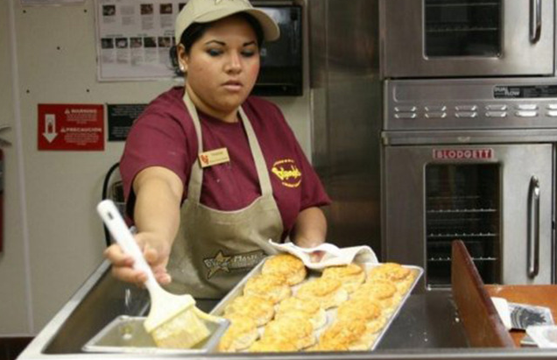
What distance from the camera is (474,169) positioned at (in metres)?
3.04

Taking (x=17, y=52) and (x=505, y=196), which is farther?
(x=17, y=52)

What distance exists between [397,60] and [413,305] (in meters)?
1.26

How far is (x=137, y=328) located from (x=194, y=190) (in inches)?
30.8

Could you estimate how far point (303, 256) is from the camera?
1.92 m

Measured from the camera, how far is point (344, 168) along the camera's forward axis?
352 centimetres

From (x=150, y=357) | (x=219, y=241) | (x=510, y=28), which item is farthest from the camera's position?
(x=510, y=28)

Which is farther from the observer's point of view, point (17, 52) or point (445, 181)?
point (17, 52)

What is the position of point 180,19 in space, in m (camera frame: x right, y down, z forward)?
(-0.24, -0.39, 2.09)

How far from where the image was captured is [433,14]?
2962mm

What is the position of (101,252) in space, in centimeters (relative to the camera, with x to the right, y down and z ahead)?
(-83, 34, 398)

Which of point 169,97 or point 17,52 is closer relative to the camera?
point 169,97

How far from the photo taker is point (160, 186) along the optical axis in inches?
71.0

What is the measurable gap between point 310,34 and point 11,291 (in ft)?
6.00

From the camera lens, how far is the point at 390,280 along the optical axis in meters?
1.80

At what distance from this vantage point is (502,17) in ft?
9.57

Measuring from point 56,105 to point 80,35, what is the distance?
0.34 metres

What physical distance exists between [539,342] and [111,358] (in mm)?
750

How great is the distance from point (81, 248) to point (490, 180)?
1.96 meters

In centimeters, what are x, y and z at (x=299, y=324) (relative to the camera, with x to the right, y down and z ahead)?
(4, 26, 152)

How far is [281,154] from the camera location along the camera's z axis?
230 centimetres

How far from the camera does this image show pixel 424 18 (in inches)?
115

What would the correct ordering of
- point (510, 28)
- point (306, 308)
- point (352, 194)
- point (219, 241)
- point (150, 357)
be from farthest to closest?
point (352, 194) > point (510, 28) > point (219, 241) > point (306, 308) > point (150, 357)
